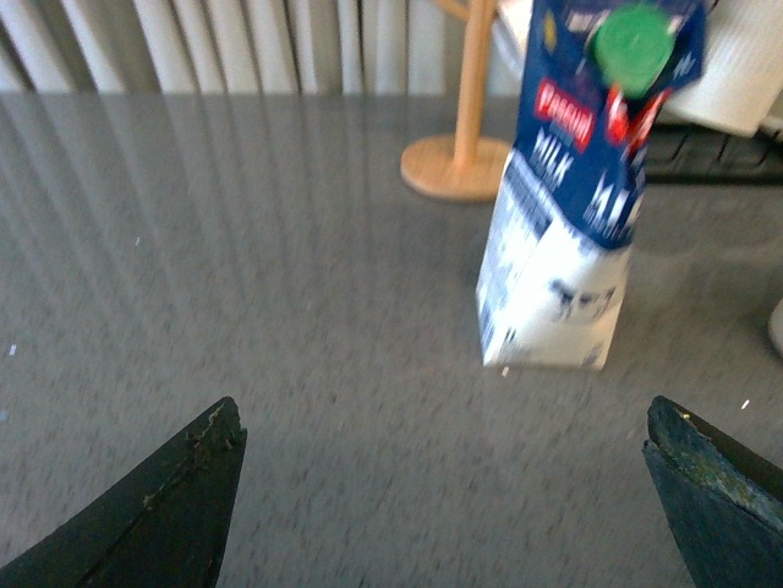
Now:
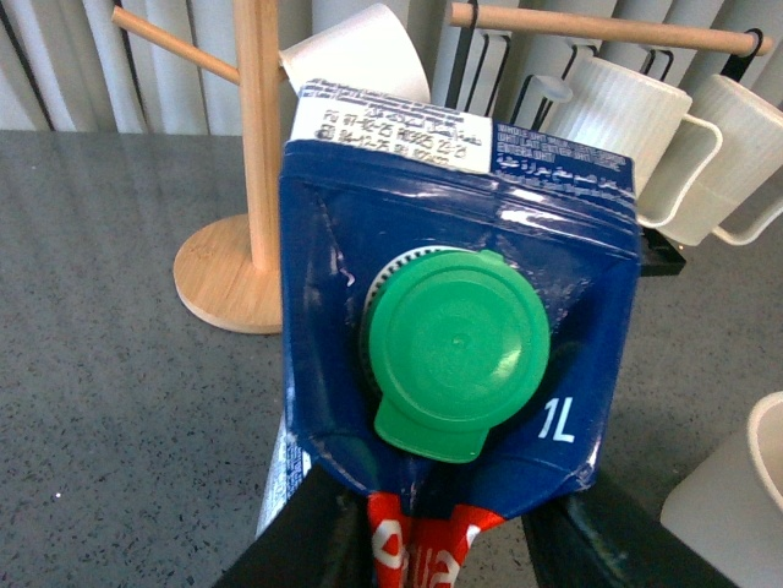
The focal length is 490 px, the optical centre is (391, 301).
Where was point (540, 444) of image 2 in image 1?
on the gripper
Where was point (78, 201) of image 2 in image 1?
[328, 130]
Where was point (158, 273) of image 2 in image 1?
[388, 169]
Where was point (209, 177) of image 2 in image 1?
[412, 117]
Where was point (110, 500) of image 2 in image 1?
[382, 269]
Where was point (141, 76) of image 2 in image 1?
[366, 47]
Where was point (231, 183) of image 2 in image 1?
[428, 121]
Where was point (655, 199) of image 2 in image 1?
out of view
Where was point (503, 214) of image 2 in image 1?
out of view
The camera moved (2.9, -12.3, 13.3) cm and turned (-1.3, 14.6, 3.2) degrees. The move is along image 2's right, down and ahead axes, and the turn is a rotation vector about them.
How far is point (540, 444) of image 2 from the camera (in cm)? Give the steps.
Same point in image 1: it moves with the camera, so can't triangulate
Depth by eye ≈ 7.5 cm
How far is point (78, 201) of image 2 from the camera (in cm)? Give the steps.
Same point in image 1: (328, 130)
Lens distortion: small
Corrected for the turn = (328, 130) rotated by (1.3, -14.6, -3.2) degrees = (182, 112)
Disparity in x = 182 - 78 = 104 px
Pixels from centre = 182 - 391 = -209 px
Depth = (focal length * move right - pixels from centre * move ahead) / disparity = (490 * 2.9 - (-209) * 13.3) / 104 = (1421 - (-2779.7)) / 104 = 4200.7 / 104 = 40.4 cm
